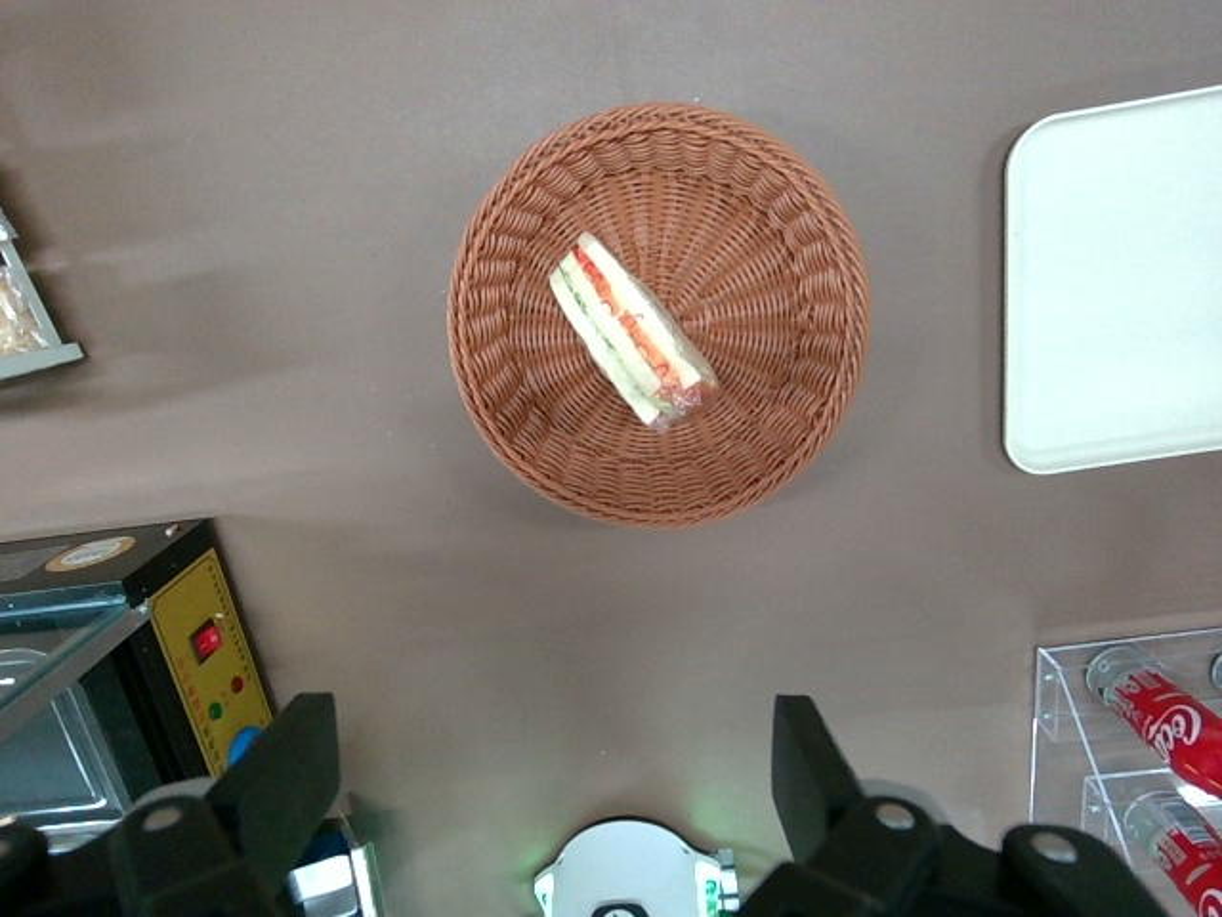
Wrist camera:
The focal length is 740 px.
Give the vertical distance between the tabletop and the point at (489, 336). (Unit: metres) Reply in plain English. Its height is 0.034 m.
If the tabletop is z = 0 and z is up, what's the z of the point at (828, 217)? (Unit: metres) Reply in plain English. Its height is 0.058 m.
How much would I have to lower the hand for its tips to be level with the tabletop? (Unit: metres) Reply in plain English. The tips are 0.437 m up.
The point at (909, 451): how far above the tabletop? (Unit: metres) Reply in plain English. It's 0.000 m up.
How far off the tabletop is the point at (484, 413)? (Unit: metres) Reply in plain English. Its height is 0.058 m.
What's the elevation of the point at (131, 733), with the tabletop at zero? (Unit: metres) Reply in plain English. It's 0.144 m up.
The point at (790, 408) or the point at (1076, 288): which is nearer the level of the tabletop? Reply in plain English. It's the point at (1076, 288).
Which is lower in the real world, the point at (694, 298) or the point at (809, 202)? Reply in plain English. It's the point at (694, 298).
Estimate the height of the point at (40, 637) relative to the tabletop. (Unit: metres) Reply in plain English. It's 0.133 m up.
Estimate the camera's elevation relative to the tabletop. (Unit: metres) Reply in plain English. The camera is at 0.574 m.
